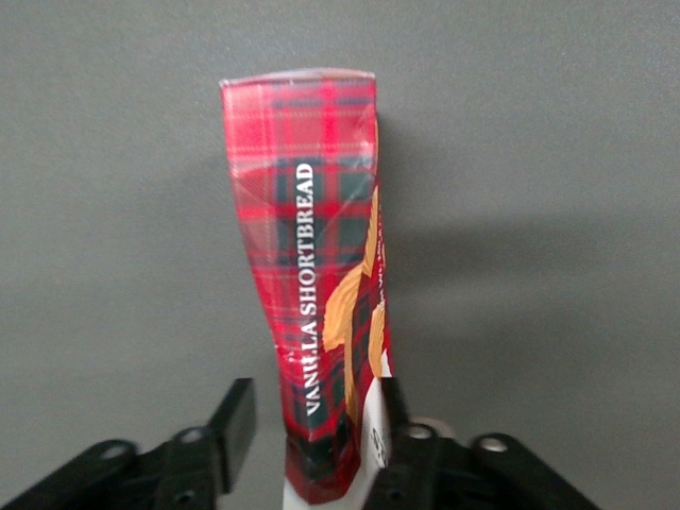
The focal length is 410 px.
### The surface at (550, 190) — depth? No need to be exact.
~8 inches.

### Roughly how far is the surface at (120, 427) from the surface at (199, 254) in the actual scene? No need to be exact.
~5 inches.

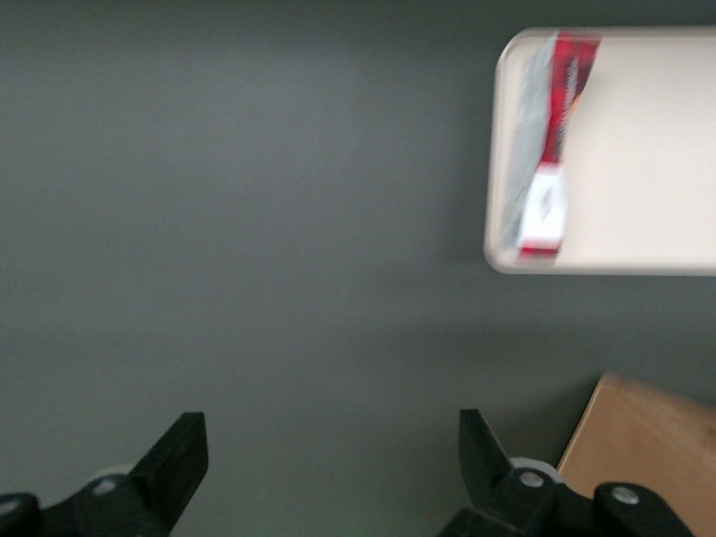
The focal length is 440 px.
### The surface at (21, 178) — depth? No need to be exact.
~21 inches.

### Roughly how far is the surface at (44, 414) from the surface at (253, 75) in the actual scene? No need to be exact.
~21 inches.

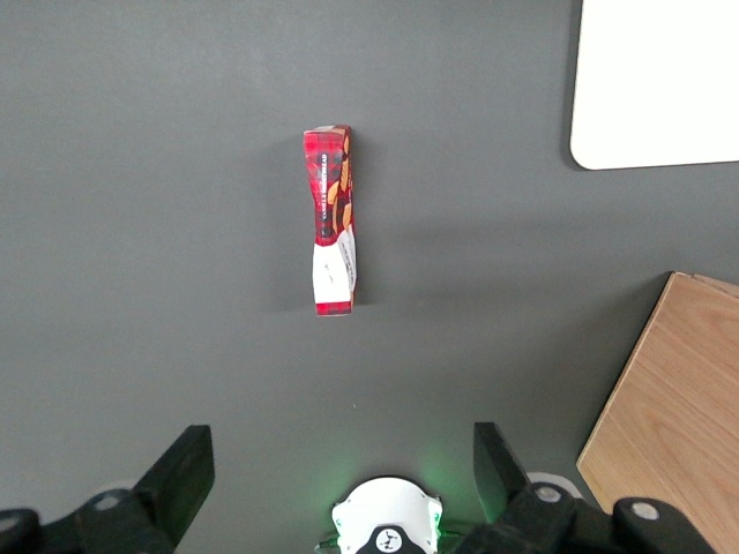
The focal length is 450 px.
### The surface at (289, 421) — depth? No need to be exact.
~28 inches.

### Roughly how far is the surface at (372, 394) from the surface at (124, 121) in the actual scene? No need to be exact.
~20 inches.

